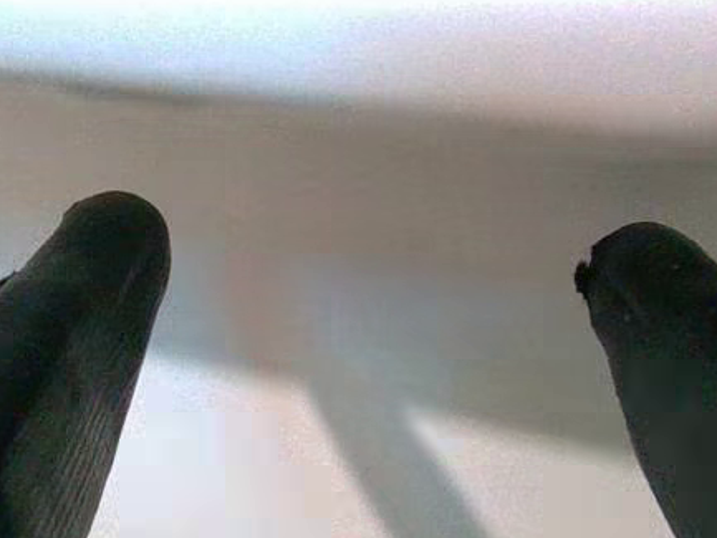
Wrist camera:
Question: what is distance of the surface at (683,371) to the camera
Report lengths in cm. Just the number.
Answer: 7.7

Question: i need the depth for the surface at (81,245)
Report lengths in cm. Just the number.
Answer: 8.0

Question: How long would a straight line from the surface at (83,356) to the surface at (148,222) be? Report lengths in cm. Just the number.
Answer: 2.8

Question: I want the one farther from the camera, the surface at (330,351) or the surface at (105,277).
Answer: surface at (330,351)

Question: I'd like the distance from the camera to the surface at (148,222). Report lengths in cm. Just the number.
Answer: 9.3

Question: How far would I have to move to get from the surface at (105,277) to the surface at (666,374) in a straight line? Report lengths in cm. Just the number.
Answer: 6.8

